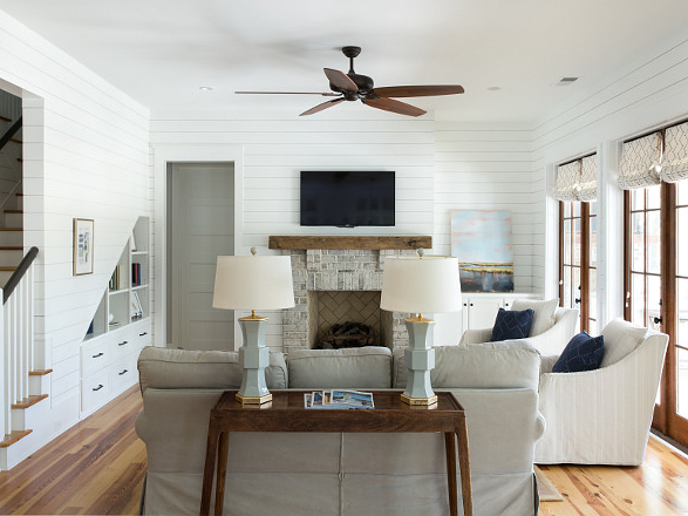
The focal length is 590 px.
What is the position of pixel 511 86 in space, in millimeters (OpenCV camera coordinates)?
(1541, -1579, 5466)

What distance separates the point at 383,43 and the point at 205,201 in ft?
11.7

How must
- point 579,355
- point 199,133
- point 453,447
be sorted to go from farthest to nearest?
point 199,133 → point 579,355 → point 453,447

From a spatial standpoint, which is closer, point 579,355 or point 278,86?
point 579,355

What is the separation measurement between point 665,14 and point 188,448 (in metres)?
3.72

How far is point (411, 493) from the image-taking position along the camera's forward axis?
108 inches

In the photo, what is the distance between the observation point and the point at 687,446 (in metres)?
4.06

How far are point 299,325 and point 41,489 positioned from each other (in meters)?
3.24

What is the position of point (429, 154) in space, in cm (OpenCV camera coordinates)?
(93, -113, 647)

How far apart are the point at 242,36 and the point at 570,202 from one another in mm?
3832

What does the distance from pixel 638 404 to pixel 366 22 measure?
9.67 feet

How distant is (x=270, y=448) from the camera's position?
275 centimetres

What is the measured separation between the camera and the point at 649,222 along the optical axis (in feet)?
14.9

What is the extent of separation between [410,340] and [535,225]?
4.71 metres

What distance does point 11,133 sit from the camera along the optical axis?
5.56 metres

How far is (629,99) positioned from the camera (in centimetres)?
460

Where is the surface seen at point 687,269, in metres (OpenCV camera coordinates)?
(2.35, 0.08, 4.06)

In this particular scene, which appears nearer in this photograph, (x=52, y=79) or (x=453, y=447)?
(x=453, y=447)

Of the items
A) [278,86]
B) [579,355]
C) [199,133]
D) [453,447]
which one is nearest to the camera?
[453,447]

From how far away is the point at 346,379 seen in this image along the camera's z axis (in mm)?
2906

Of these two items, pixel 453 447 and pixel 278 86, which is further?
pixel 278 86

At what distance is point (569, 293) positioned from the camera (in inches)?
246

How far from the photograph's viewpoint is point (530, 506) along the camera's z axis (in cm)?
280
